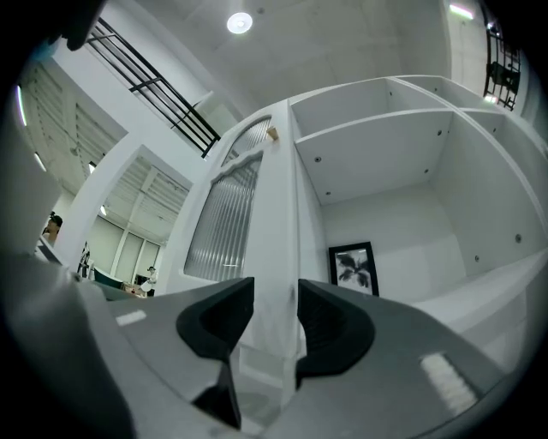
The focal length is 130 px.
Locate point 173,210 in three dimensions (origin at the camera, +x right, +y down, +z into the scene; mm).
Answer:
(-2201, -123, 2343)

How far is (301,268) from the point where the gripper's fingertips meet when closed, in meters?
0.040

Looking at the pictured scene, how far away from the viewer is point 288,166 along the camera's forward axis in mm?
178

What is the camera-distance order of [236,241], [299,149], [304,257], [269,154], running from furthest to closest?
[299,149], [269,154], [236,241], [304,257]

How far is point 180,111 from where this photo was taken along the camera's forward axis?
1439 mm

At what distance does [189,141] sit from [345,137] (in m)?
2.304

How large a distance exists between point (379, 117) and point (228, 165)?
0.347m

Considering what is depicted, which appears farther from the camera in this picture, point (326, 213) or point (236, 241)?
point (326, 213)

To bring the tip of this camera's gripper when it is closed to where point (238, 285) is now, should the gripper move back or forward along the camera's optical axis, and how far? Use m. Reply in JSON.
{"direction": "back", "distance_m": 0.025}

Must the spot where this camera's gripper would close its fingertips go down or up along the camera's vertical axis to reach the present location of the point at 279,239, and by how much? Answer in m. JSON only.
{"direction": "up", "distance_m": 0.028}

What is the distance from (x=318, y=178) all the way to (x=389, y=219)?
229mm

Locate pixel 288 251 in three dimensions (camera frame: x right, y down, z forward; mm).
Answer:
(13, 36, 128)

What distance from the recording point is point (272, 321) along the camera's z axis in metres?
0.101

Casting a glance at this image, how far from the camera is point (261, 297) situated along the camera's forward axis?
0.393 feet

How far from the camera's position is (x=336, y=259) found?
31.2cm

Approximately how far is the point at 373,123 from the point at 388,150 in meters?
0.081

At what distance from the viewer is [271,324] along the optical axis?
97mm

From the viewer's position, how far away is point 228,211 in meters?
0.225

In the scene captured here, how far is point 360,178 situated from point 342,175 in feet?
0.175

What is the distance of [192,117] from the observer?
1657 millimetres

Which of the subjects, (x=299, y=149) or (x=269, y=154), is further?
(x=299, y=149)

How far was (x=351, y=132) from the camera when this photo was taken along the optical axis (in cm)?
20.3

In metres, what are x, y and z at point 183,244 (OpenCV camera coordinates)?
(-0.207, 0.064, 0.251)

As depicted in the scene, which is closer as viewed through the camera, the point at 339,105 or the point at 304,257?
the point at 304,257

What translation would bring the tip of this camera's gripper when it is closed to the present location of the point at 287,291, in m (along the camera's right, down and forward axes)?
(0.018, 0.020, 0.007)

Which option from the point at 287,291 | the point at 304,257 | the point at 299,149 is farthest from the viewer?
the point at 299,149

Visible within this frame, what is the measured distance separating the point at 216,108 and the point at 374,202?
399.8cm
